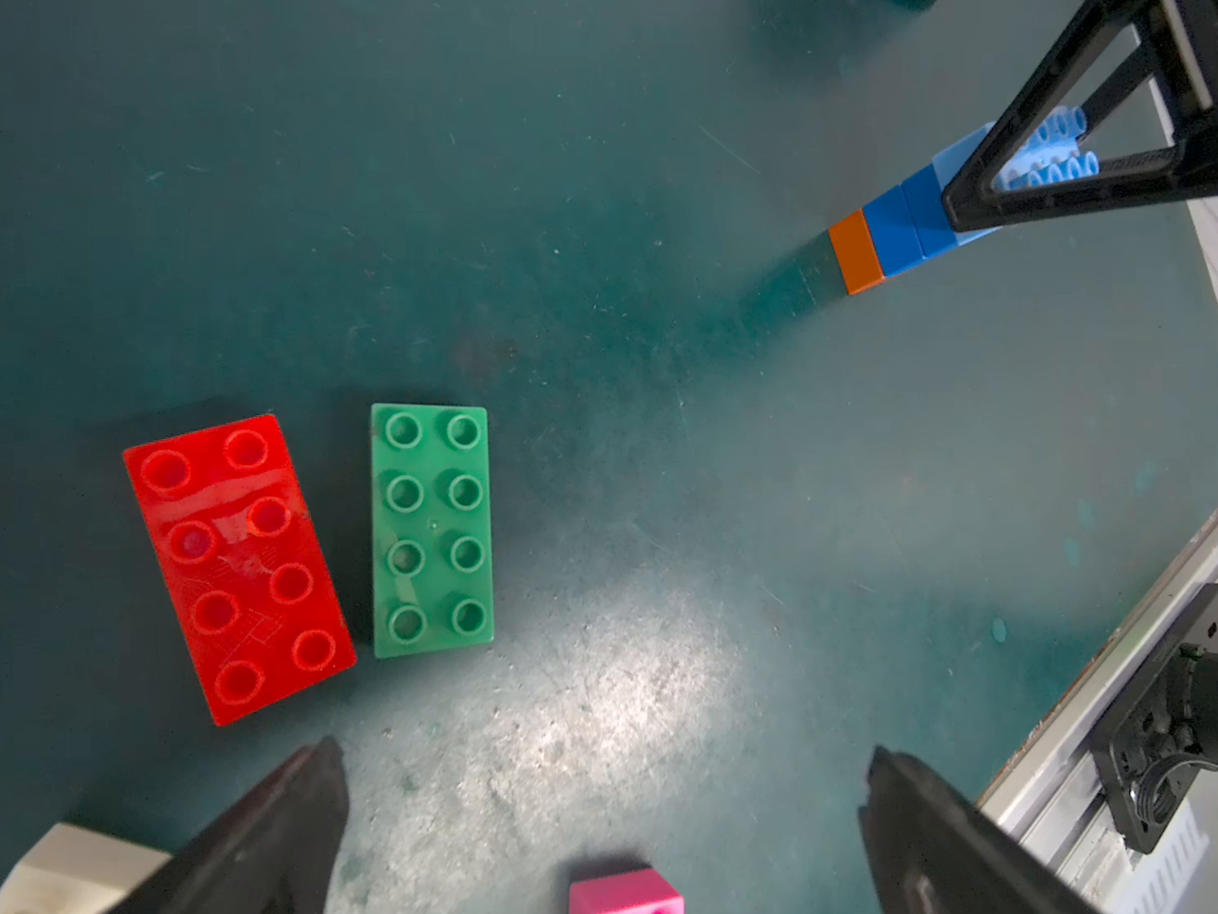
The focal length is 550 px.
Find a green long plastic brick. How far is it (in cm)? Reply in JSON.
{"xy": [427, 440], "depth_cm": 15.1}
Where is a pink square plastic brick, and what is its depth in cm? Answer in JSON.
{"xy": [628, 910], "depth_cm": 15.9}
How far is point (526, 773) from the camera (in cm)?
17.1
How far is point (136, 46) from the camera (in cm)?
14.7
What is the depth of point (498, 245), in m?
0.18
